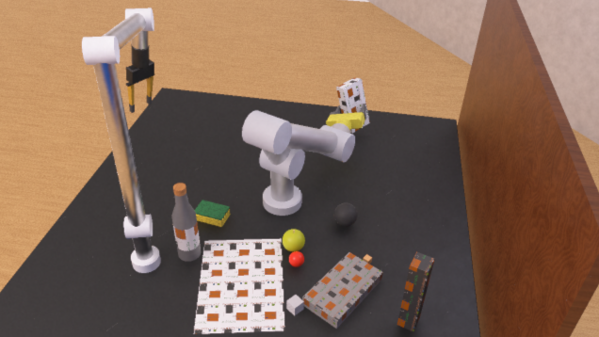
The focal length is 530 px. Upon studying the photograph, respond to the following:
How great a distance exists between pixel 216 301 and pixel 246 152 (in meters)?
0.62

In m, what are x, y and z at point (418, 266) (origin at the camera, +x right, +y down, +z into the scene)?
(0.252, 0.208, 1.120)

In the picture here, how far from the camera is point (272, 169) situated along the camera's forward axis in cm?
146.4

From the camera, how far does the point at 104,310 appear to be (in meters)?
1.27

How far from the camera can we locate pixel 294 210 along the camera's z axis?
1540 mm

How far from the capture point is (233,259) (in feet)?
4.60

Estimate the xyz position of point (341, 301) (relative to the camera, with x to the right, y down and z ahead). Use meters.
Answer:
(0.100, 0.318, 1.262)

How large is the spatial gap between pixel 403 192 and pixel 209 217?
59.7cm

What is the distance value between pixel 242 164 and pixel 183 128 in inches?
12.16

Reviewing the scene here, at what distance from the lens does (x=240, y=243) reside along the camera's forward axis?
1449 millimetres

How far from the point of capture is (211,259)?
4.597ft

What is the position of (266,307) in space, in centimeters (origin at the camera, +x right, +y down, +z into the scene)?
(-8.1, 33.7, 128.3)

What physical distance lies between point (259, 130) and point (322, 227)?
36.5cm

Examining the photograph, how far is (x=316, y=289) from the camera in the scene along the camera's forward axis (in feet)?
4.23

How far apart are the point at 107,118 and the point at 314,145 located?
0.58 meters

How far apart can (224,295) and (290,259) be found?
19.0cm

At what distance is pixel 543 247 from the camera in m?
0.91

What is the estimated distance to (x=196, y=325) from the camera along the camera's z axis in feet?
4.07
